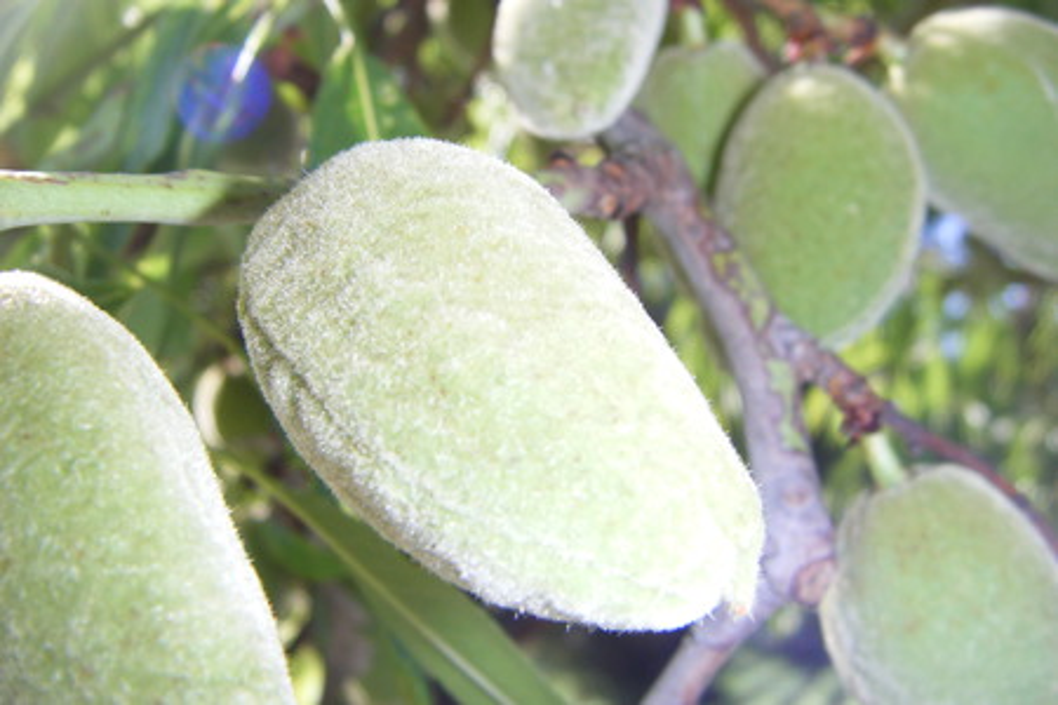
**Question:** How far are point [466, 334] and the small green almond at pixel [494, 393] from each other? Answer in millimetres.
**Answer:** Around 4mm.

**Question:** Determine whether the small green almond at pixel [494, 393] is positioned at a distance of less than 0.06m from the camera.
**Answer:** No.

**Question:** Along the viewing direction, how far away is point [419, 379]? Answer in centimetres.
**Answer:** Around 10.9cm.

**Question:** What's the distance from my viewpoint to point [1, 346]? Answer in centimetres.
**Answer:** Around 11.3cm.

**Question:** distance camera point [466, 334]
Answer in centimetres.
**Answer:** Around 10.9cm.

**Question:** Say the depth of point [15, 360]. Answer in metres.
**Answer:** Around 0.113m.

